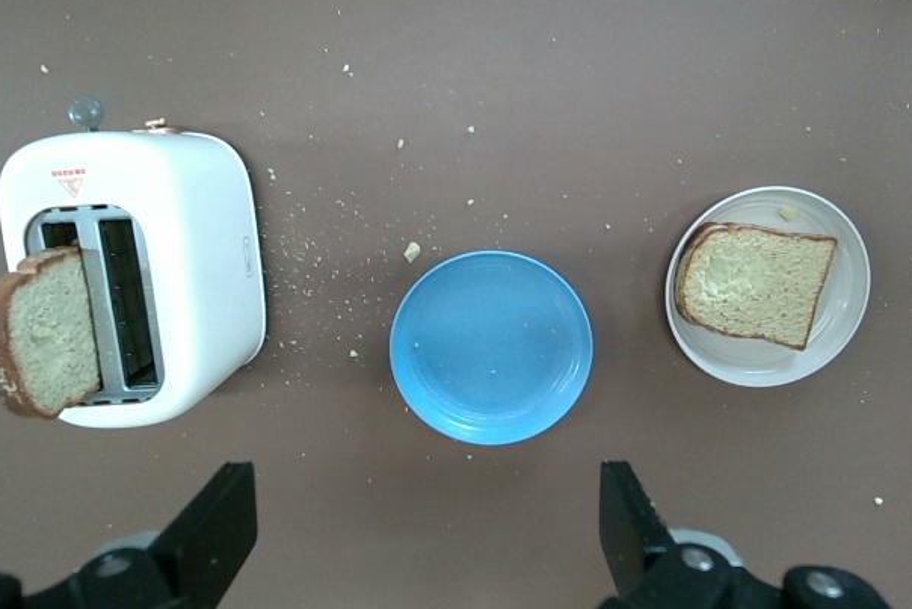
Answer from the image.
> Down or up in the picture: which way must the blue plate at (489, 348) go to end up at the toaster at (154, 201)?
up
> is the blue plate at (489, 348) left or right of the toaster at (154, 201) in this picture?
right
